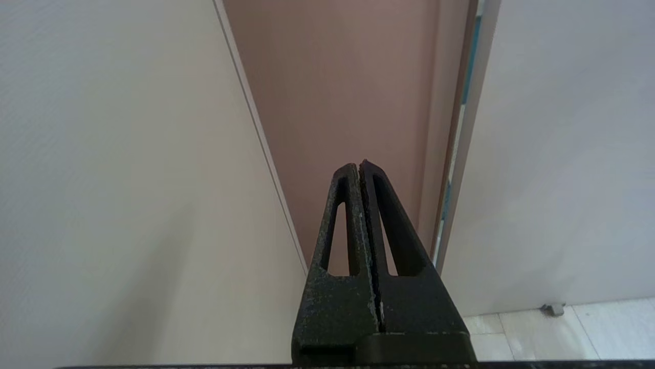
Operator: Which is at a greater distance from the camera, the surface at <330, 17> or the surface at <313, 164>?
Robot: It's the surface at <313, 164>.
Operator: How far is the surface at <105, 131> from me, looking through this camera? I need it in meters.
Robot: Approximately 0.162 metres.
Operator: Let me check the distance from the surface at <235, 320> to the surface at <105, 131>. I need it in meters.
Robot: Close to 0.200 metres.
Operator: Give me the depth of the surface at <97, 138>. I need it in meters.
Robot: About 0.156 metres from the camera.
Operator: Distance of the surface at <135, 24> from the lens? I need it in meters.
Robot: It's 0.191 metres away.
